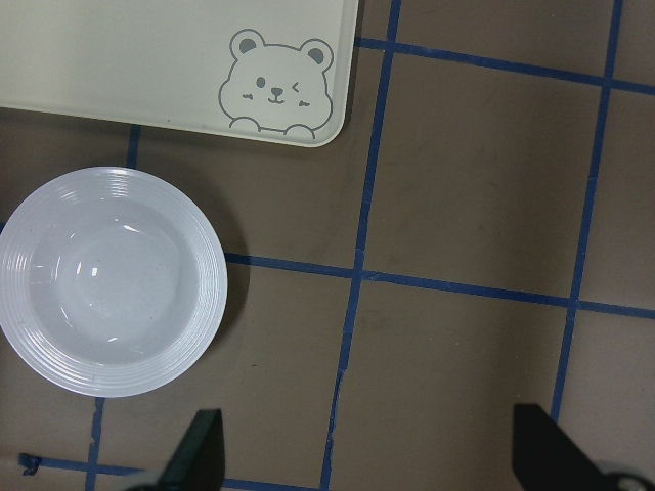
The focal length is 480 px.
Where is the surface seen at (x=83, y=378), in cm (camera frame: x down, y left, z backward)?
(13.1, 24.1, -46.5)

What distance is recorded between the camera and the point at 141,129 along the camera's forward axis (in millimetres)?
483

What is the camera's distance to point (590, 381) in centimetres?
51.9

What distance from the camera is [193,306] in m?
0.473

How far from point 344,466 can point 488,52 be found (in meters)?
0.464

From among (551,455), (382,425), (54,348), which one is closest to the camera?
(551,455)

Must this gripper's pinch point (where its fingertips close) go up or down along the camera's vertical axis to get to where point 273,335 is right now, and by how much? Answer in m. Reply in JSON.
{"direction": "down", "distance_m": 0.036}

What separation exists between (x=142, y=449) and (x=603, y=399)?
1.637 feet

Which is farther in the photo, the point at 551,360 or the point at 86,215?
the point at 551,360

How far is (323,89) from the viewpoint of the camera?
1.602 ft

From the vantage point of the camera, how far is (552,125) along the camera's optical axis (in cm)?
50.4

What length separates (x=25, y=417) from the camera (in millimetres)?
492

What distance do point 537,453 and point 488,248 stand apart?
0.398 meters

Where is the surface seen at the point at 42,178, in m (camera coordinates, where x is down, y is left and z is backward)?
(-0.068, 0.291, -0.482)

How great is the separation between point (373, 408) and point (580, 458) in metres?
0.414

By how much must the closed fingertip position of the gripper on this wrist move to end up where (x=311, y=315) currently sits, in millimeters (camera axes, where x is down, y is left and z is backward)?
(16, 31, -340)

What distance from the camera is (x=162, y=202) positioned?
46.0 cm

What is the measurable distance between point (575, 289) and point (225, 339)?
1.240 ft

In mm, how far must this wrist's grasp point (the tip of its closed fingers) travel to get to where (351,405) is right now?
365

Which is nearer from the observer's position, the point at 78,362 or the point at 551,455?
the point at 551,455

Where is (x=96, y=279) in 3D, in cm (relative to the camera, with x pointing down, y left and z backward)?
(3.5, 23.6, -48.1)

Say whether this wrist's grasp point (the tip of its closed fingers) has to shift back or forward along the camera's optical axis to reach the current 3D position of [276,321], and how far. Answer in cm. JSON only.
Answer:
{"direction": "forward", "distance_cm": 33.9}

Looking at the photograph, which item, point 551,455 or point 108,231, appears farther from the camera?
point 108,231

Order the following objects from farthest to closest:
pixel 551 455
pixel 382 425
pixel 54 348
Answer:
pixel 382 425 → pixel 54 348 → pixel 551 455

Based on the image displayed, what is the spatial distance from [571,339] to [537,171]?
7.30 inches

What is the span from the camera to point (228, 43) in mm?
482

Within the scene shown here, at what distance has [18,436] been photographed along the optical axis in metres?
0.492
